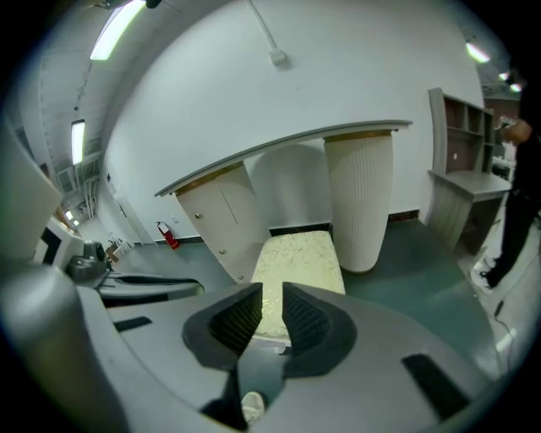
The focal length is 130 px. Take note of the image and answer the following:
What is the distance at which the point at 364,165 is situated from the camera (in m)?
0.345

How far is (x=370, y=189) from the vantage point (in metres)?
0.378

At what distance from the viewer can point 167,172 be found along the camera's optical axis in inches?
40.10

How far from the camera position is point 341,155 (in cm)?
38.0

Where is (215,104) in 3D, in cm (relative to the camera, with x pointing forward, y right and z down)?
(65.7, -39.6, -77.3)

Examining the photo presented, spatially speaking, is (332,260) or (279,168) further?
(279,168)

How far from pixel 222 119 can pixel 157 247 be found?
236.5cm

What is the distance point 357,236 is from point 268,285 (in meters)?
0.442

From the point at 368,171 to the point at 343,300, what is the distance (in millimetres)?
437

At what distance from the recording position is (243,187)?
557 millimetres

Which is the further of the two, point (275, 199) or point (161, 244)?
point (161, 244)

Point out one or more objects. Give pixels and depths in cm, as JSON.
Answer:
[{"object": "stool", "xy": [300, 253], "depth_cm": 37.2}]

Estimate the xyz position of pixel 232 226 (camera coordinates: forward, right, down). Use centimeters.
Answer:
(55.2, -18.3, 3.9)

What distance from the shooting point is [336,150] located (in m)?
0.385

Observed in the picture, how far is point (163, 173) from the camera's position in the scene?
3.391 feet

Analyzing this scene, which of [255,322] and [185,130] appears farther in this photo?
[185,130]

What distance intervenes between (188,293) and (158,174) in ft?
5.178

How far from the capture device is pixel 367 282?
559 millimetres
